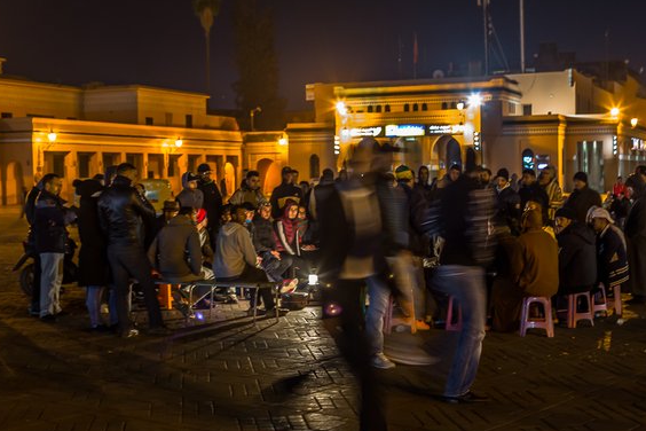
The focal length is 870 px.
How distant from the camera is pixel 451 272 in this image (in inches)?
252

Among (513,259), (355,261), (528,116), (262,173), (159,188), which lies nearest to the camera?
(355,261)

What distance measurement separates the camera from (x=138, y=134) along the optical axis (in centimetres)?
4915

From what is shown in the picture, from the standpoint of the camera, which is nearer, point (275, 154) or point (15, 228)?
point (15, 228)

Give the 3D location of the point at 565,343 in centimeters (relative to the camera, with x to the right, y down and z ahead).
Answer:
(249, 131, 888)

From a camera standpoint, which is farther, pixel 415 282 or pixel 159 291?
pixel 159 291

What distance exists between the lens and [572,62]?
229 ft

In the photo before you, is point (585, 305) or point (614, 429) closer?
point (614, 429)

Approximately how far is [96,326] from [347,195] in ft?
17.8

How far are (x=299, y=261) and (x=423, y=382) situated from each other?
462cm

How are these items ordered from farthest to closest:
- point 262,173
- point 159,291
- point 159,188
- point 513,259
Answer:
point 262,173 > point 159,188 > point 159,291 > point 513,259

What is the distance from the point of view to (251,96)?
6672 cm

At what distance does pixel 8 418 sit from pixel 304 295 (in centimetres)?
553

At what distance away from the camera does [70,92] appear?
5493 cm

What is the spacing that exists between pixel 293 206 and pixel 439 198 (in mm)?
5247

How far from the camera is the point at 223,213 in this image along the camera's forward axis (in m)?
10.7

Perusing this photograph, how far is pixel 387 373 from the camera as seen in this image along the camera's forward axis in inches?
305

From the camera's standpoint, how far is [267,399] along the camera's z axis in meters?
6.95

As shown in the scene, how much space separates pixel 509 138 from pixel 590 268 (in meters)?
41.1

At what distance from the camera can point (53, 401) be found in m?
6.98

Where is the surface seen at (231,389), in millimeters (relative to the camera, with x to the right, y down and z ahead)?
(-765, 1459, 7308)

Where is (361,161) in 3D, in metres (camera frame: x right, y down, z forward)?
(0.26, -0.37, 5.83)

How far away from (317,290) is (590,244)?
12.8 ft
